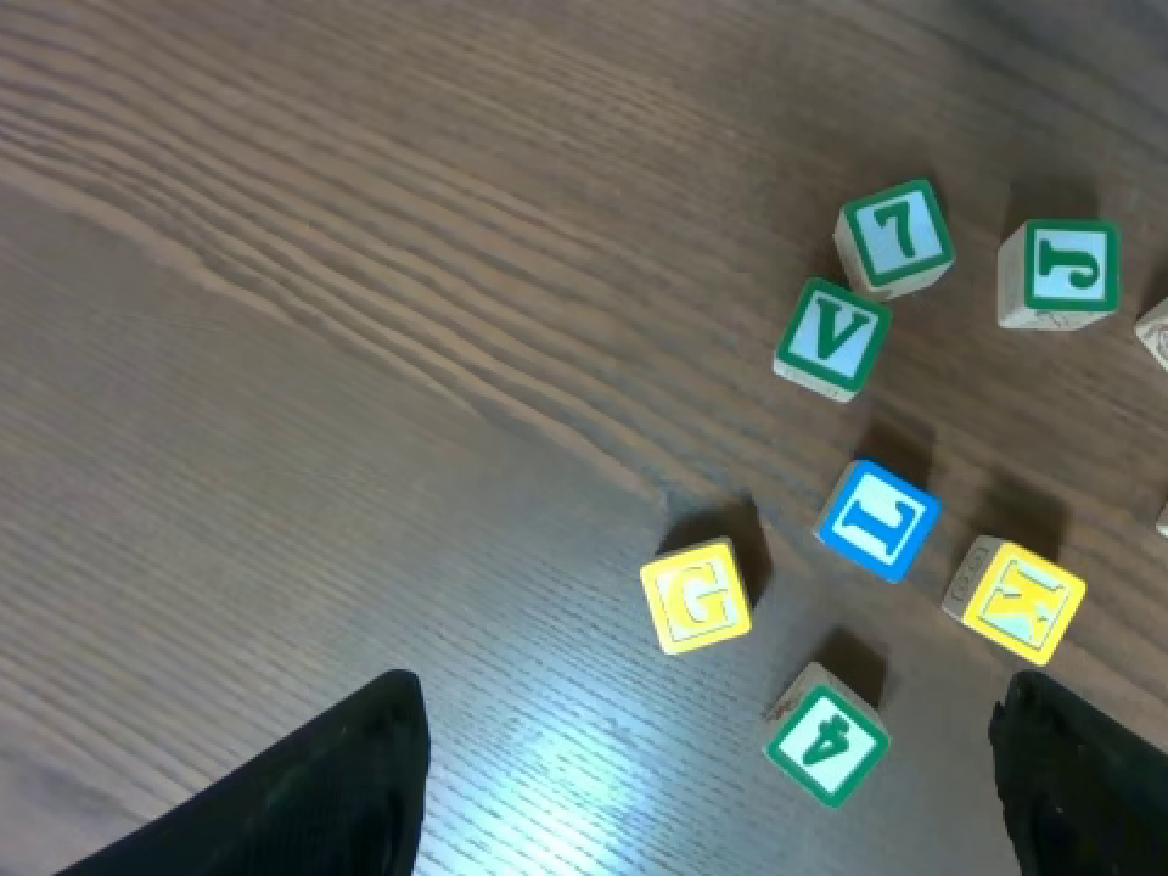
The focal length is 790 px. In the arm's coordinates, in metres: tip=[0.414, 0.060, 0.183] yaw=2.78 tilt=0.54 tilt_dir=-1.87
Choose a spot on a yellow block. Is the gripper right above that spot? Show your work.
Yellow block: pixel (694, 594)
Where the gripper would land: (717, 586)
Error right in the image ≈ -0.007 m
Error up in the image ≈ -0.003 m
Image right, in the arm's axes = (cos(yaw), sin(yaw)) = (cos(2.78), sin(2.78)) = (-0.935, 0.354)
Image up, in the arm's axes = (-sin(yaw), cos(yaw)) = (-0.354, -0.935)
Move = error right · image right + error up · image up = -0.007 · (-0.935, 0.354) + (-0.003) · (-0.354, -0.935) = (0.008, 0.000) m
New position = tip + move = (0.414, 0.060) + (0.008, 0.000) = (0.422, 0.060) m
Distance to move = √(0.008² + 0.000²) = 0.008 m
Lined up (within 0.02 m)? 0.008 < 0.02, so yes
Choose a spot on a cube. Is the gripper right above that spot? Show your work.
Cube: pixel (889, 232)
Where the gripper would land: (717, 586)
Error right in the image ≈ 0.056 m
Error up in the image ≈ 0.115 m
Image right, in the arm's axes = (cos(yaw), sin(yaw)) = (cos(2.78), sin(2.78)) = (-0.935, 0.354)
Image up, in the arm's axes = (-sin(yaw), cos(yaw)) = (-0.354, -0.935)
Move = error right · image right + error up · image up = 0.056 · (-0.935, 0.354) + 0.115 · (-0.354, -0.935) = (-0.093, -0.088) m
New position = tip + move = (0.414, 0.060) + (-0.093, -0.088) = (0.321, -0.028) m
Distance to move = √((-0.093)² + (-0.088)²) = 0.128 m
Lined up (within 0.02 m)? 0.128 ≥ 0.02, so no
